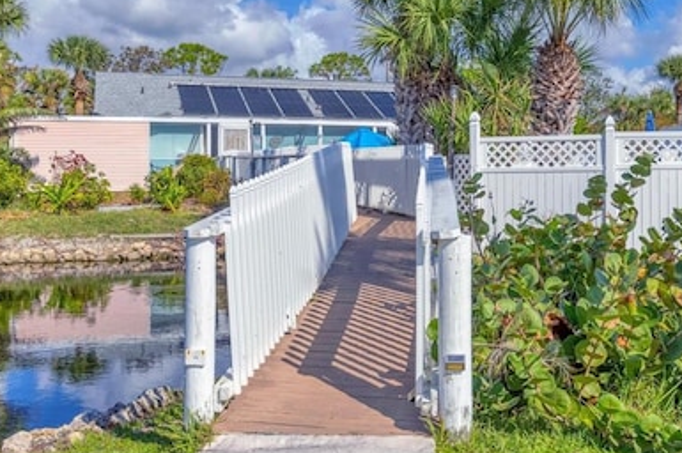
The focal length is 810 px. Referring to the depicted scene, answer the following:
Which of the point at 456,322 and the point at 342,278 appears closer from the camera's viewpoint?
the point at 456,322

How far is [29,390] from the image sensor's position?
25.7 feet

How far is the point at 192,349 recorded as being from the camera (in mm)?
4320

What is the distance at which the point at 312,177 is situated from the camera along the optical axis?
8.40m

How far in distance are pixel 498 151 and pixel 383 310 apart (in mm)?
5515

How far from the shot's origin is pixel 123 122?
24499 mm

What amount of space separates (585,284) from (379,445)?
72.6 inches

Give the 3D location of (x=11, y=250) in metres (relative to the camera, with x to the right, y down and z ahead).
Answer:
(-6.35, 0.44, 16.20)

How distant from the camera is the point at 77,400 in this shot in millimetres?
7451

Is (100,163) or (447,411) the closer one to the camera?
(447,411)

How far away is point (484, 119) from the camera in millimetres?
13397

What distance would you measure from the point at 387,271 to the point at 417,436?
485 cm

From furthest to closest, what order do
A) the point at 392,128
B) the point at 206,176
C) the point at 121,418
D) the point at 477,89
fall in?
the point at 392,128, the point at 206,176, the point at 477,89, the point at 121,418

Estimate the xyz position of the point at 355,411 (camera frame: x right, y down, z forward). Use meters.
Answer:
(0.08, 1.02, 4.56)

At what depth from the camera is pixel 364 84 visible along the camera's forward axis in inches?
1247

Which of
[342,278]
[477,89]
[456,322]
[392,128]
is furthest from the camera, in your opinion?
[392,128]

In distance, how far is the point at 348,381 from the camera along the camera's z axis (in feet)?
16.8

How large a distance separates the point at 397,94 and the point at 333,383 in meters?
10.8

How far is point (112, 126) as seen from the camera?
80.1ft

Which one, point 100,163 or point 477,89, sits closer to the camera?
point 477,89

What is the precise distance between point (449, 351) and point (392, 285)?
13.5 feet

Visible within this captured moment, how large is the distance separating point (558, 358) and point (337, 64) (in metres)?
54.5

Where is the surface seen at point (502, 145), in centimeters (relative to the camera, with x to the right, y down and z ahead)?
(240, -120, 1184)
